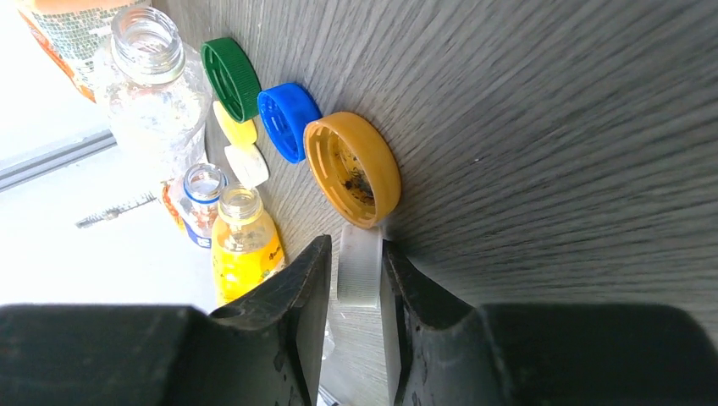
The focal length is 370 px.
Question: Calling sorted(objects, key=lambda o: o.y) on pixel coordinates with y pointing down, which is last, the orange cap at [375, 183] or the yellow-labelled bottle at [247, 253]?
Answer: the yellow-labelled bottle

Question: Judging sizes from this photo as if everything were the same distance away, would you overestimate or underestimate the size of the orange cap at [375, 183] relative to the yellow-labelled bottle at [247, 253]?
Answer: overestimate

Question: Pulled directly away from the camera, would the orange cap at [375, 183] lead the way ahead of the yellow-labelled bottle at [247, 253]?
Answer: no

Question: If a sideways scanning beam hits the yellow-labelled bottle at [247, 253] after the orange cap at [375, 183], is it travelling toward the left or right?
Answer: left

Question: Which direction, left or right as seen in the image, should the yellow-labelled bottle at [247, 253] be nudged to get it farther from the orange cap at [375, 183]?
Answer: left

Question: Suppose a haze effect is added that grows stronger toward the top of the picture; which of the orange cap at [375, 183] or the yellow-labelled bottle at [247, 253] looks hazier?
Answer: the orange cap

